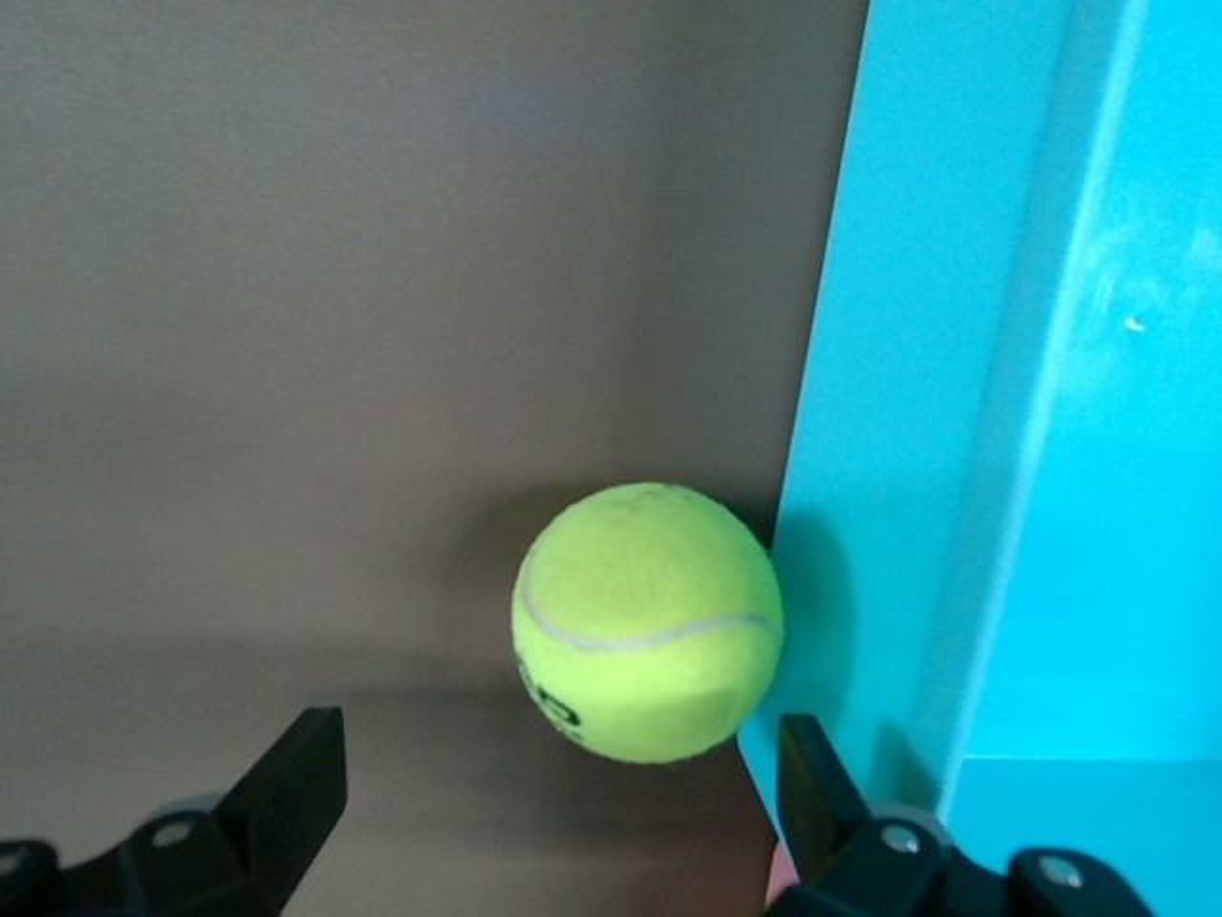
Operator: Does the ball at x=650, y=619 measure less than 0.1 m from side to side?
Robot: yes
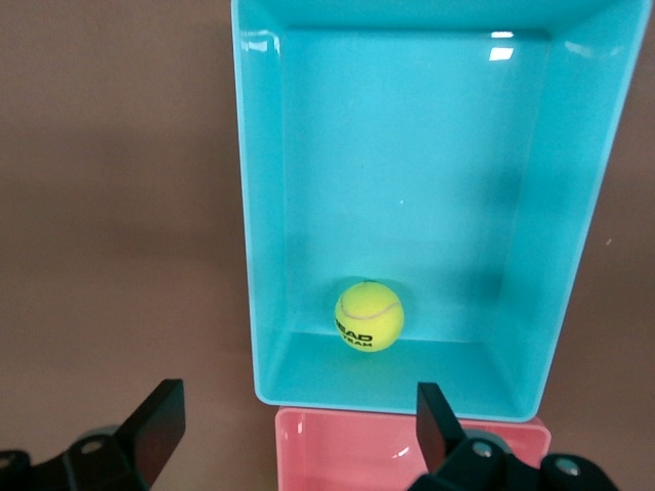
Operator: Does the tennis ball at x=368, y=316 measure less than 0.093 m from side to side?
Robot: yes
